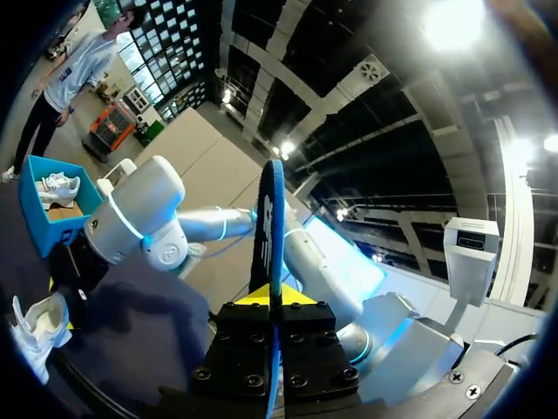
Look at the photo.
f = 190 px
camera range to the spot at (323, 96) (m)	4.00
camera depth of the spot at (189, 342) (m)	0.53
measured depth of the spot at (330, 128) (m)	4.90
the spot at (141, 143) depth estimate (m)	5.06
true distance the spot at (141, 143) to the spot at (323, 96) (m)	6.31
